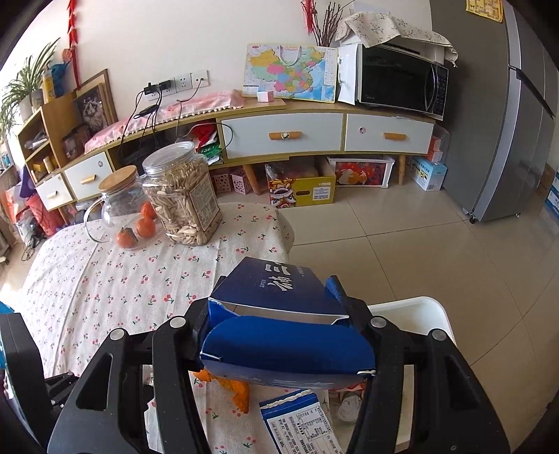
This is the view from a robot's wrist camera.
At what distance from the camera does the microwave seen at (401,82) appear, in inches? Depth: 23.6 in.
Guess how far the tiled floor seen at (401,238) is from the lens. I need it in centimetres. Roughly 75.1 cm.
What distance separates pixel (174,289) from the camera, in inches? 10.9 in, roughly.
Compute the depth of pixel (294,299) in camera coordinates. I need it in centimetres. It's 9.3 cm away.
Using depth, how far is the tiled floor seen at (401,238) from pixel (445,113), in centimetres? Looks like 76.6 cm.
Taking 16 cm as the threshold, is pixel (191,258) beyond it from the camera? Yes.
